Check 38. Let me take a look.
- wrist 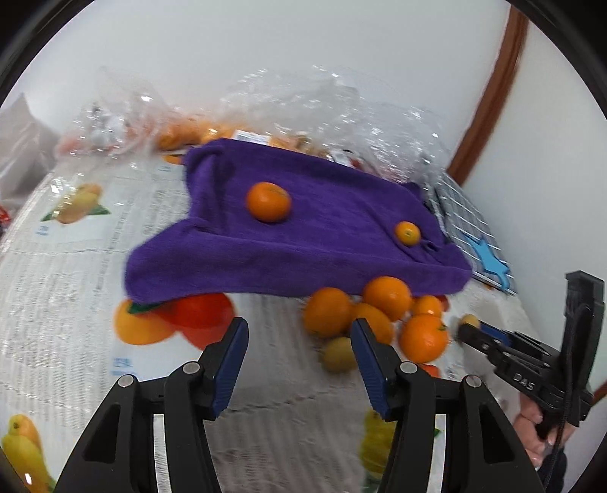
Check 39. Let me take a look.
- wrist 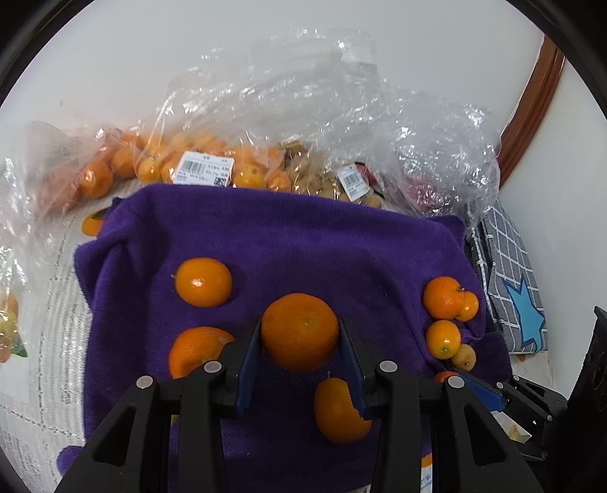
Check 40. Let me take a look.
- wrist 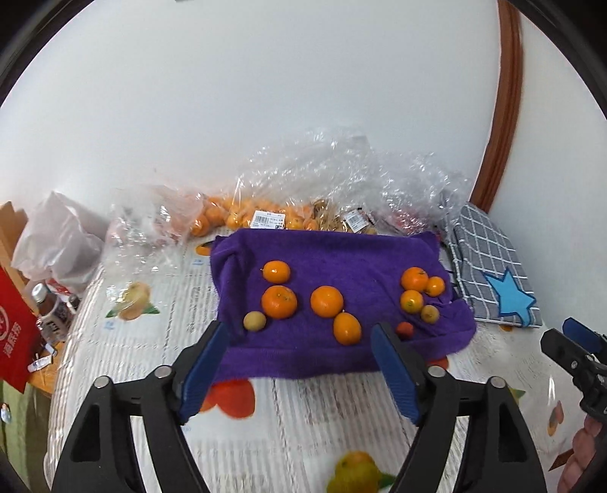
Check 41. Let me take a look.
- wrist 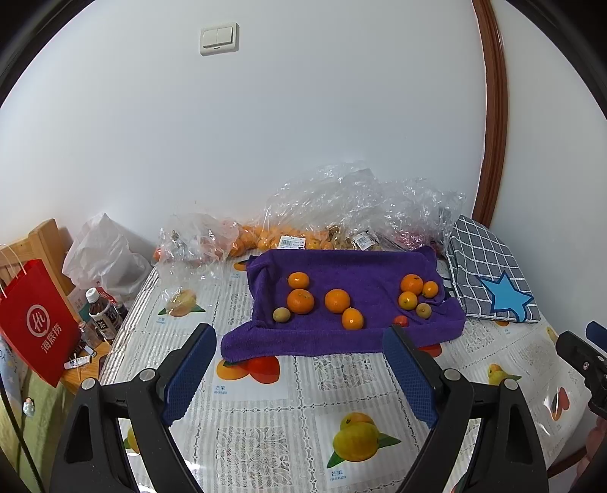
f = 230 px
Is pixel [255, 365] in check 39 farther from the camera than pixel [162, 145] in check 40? No
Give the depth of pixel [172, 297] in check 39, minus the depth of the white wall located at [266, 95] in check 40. -21.5 centimetres
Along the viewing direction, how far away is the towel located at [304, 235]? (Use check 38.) 22.8 centimetres
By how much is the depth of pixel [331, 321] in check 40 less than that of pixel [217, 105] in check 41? 14.8 centimetres
